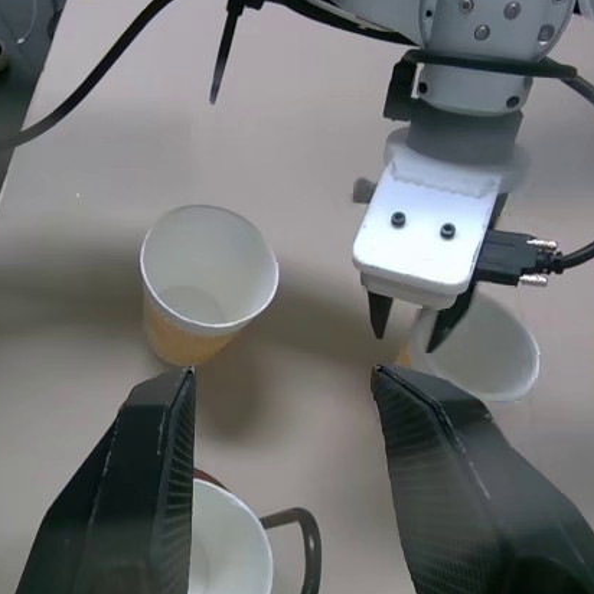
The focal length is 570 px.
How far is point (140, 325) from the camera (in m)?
0.360
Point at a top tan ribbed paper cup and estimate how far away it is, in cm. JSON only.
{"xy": [211, 273], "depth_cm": 34.5}
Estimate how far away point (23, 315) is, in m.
0.345
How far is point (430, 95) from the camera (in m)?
0.242
